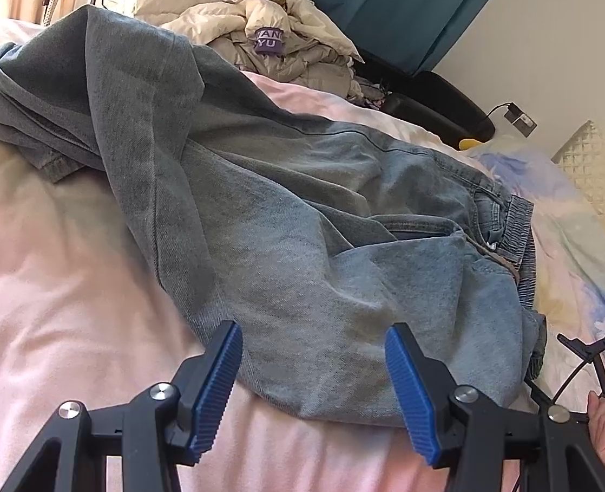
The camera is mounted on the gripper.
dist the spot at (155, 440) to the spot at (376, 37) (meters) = 1.829
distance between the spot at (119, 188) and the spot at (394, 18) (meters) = 1.726
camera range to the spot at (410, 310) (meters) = 0.272
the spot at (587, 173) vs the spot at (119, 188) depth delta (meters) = 0.723
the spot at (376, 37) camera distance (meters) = 1.442
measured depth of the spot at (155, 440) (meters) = 0.062
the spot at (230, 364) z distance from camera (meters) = 0.107
